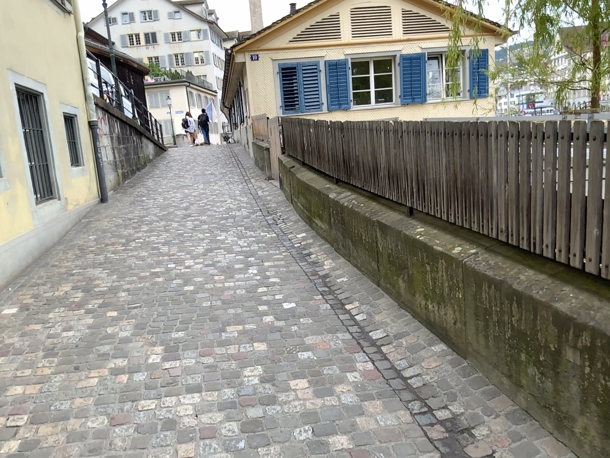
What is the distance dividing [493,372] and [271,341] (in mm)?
1334

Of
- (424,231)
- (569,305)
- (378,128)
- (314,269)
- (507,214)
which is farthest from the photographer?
(314,269)

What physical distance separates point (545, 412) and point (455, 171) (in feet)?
4.27

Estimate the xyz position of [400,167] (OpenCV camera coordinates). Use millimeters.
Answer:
(706, -437, 3559)

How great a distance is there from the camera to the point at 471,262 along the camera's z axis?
8.41 ft

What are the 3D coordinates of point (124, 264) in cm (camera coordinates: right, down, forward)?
(-171, 35, 493)

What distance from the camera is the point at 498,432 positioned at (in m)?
2.20

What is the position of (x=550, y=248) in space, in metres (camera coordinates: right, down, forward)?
(1.06, 0.08, 2.15)

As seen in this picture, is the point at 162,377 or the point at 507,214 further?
the point at 162,377

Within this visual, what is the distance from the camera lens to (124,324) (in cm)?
351

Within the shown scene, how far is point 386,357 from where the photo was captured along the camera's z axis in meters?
2.92

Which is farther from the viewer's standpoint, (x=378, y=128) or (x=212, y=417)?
(x=378, y=128)

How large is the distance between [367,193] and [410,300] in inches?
48.4

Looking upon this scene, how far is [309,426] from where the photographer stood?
2340 mm

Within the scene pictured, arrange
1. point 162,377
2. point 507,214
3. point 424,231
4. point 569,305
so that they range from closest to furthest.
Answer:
point 569,305 → point 507,214 → point 162,377 → point 424,231

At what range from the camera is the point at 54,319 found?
3660mm

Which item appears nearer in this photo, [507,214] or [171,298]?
[507,214]

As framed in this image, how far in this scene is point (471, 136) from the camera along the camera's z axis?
2.63 metres

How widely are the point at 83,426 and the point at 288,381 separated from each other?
102cm

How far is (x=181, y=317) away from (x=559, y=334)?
248 centimetres

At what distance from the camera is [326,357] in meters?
2.97

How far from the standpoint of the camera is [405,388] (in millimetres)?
2605

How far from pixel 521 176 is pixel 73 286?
367 centimetres
